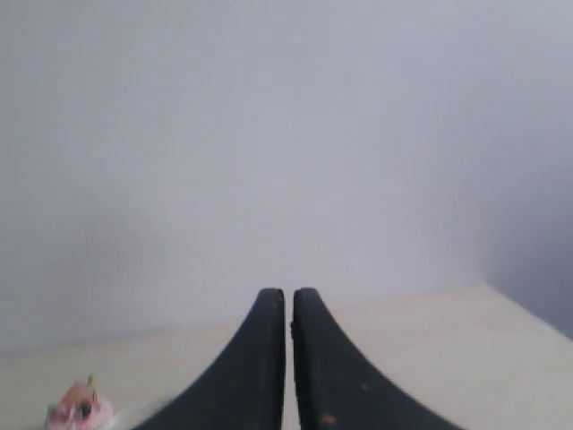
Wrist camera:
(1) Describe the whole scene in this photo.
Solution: A blurry view shows a pale tabletop in front of a plain, light bluish-grey wall. Two dark gripper fingers reach up from the bottom of the frame. A pink object resembling a cupcake sits at the lower left, with a pale greyish item partly visible to its right.
(2) Range to pixel <79, 396>? Tell me briefly.
Solution: Close to 484 millimeters.
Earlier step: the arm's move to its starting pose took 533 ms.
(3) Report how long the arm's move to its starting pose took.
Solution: 533 ms
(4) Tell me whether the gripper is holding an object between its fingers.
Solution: No, nothing is held.
(5) What is the depth value of the cupcake at <79, 408>? Answer in a sentence.
Solution: The cupcake at <79, 408> sits about 471 millimeters away.
(6) Depth reading at pixel <525, 162>? Tell me briefly.
Solution: About 723 millimeters from the camera.
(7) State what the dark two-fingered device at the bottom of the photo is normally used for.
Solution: Gripping and picking up objects.
(8) Has pixel <223, 252> got more than 480 millimeters of space between it and the camera?
Solution: Yes.
